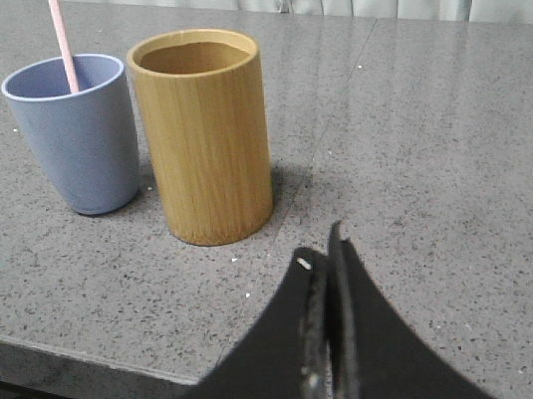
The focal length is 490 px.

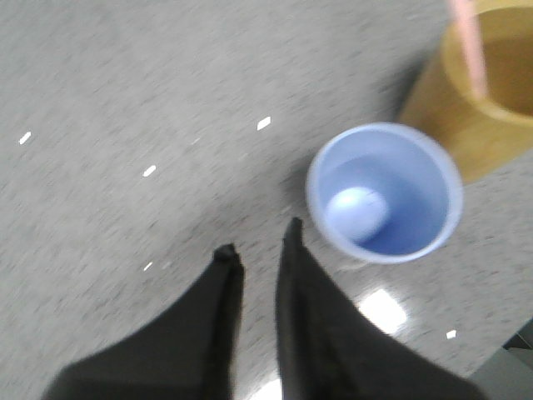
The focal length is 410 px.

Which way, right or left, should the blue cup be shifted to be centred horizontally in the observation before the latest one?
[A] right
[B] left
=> A
